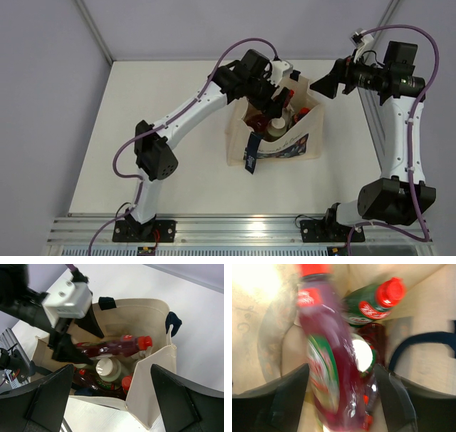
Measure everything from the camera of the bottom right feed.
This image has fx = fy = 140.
The red cap near (391, 292) is located ten centimetres from the end effector's fingertips.
